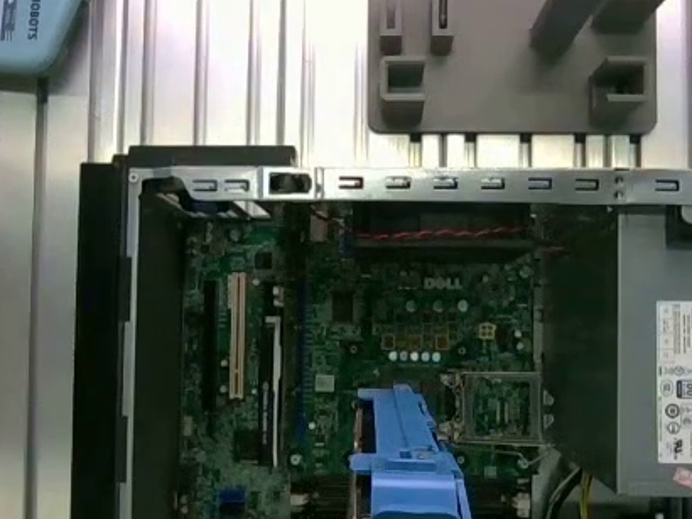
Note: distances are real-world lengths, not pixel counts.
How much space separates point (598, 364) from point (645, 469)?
0.058 meters

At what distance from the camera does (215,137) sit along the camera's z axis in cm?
50.2

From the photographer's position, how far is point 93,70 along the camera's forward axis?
51.5 cm

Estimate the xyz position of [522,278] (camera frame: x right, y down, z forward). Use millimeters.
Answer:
(123, 13, 462)

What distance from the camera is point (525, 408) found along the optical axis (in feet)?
1.484

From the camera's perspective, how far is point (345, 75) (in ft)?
1.642

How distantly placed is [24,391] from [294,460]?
0.686 feet

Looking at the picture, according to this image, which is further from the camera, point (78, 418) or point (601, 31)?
point (601, 31)

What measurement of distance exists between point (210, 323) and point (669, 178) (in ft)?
0.989

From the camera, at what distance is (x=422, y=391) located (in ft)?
1.501

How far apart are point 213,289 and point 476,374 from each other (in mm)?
190

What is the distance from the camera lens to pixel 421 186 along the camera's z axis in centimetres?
31.4

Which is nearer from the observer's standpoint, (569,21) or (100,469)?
(100,469)

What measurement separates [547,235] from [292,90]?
0.711 feet

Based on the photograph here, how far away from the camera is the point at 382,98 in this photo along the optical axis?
17.84 inches

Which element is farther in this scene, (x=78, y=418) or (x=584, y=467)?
(x=584, y=467)

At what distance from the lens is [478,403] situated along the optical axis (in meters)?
0.455

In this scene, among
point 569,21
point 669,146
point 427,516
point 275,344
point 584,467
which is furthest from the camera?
point 669,146

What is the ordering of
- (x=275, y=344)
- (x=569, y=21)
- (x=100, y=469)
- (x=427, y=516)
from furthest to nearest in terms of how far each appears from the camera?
1. (x=569, y=21)
2. (x=275, y=344)
3. (x=100, y=469)
4. (x=427, y=516)

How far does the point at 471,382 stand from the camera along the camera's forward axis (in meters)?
0.453

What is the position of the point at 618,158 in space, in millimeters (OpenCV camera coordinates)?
(198, -73, 483)

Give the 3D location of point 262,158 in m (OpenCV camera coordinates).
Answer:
(-0.043, -0.052, 0.348)

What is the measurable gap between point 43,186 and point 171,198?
16.9 centimetres
